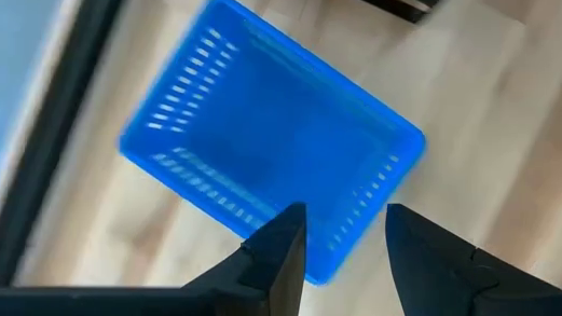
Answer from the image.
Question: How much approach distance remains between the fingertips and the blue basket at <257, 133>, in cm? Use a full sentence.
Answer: The remaining forward travel before the fingers are even with the blue basket at <257, 133> is 15.8 centimeters.

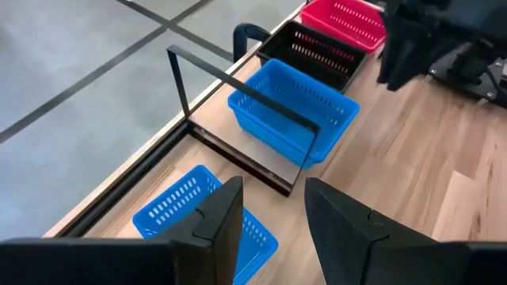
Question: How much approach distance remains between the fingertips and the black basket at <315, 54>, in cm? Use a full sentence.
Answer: The remaining forward travel before the fingers are even with the black basket at <315, 54> is 41.3 centimeters.

